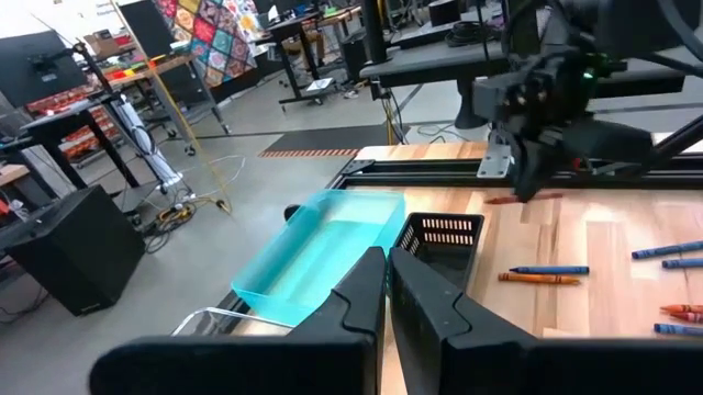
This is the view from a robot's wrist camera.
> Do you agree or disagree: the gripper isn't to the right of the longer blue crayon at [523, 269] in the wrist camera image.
agree
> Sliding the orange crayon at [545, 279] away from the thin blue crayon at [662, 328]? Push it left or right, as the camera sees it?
left
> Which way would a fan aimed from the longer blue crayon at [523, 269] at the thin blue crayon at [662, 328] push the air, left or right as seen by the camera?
right
